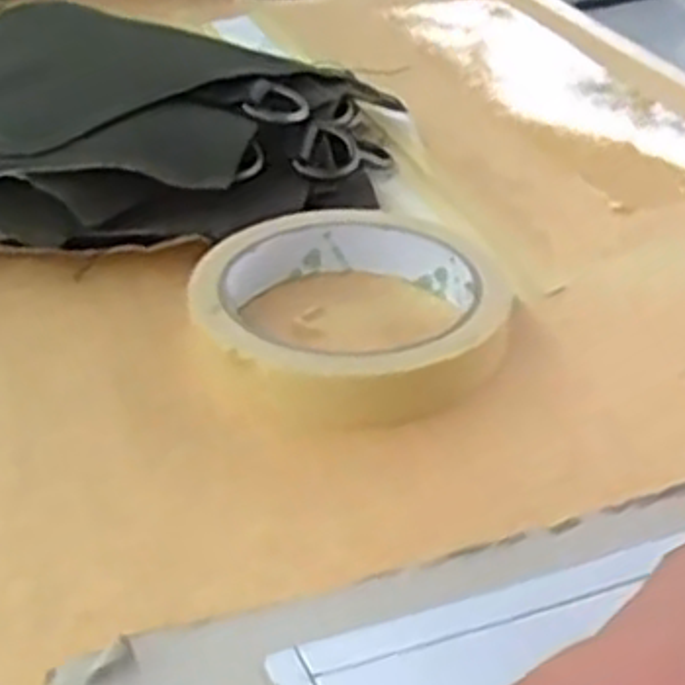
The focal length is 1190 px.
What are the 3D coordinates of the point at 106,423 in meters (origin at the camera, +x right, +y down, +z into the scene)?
(-0.069, 0.024, 0.343)

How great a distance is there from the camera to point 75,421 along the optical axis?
1.129 ft

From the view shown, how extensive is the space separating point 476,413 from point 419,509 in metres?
0.044

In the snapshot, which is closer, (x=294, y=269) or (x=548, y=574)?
(x=548, y=574)

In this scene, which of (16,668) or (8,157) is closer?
(16,668)

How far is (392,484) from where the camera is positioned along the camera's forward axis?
31.9 centimetres

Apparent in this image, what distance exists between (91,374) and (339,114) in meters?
0.162

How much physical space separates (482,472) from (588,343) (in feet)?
0.247

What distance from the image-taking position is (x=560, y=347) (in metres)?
0.371

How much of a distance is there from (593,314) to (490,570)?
127 mm

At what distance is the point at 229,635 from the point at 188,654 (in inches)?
0.43

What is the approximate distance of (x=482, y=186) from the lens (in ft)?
1.547

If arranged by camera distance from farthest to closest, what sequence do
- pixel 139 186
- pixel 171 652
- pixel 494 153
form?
1. pixel 494 153
2. pixel 139 186
3. pixel 171 652

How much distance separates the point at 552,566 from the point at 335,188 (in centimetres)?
18.6

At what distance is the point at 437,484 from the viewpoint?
1.036 feet

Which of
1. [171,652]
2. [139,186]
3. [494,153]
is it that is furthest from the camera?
[494,153]

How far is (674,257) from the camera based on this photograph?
422 millimetres

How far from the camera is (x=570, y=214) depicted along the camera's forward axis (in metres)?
0.451

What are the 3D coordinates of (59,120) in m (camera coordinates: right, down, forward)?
(-0.099, -0.077, 0.419)

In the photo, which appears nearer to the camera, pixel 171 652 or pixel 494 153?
pixel 171 652

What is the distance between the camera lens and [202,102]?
16.90 inches

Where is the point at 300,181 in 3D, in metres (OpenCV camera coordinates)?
(-0.015, -0.057, 0.426)

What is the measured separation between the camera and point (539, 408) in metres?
0.343
